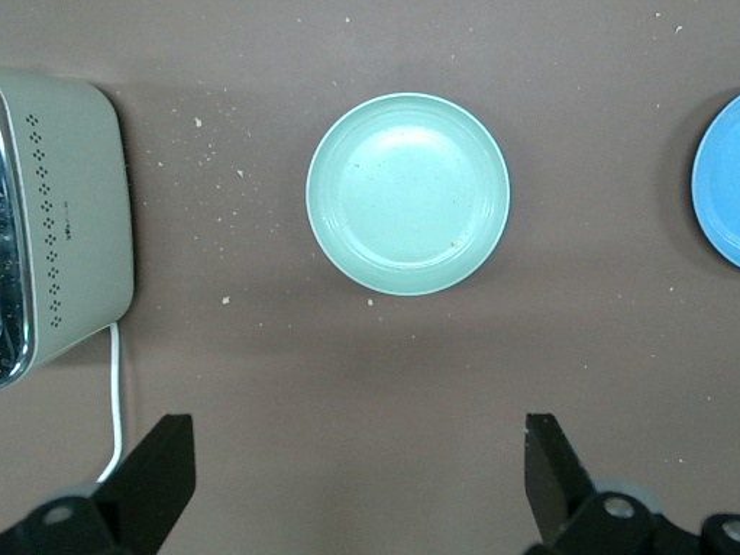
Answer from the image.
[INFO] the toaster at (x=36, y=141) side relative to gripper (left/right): left
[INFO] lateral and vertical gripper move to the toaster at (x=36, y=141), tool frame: 27 centimeters left, then 9 centimeters up
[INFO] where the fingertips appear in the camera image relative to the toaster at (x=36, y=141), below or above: below
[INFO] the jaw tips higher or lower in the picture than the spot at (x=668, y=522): higher
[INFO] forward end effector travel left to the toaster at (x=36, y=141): 27 centimeters
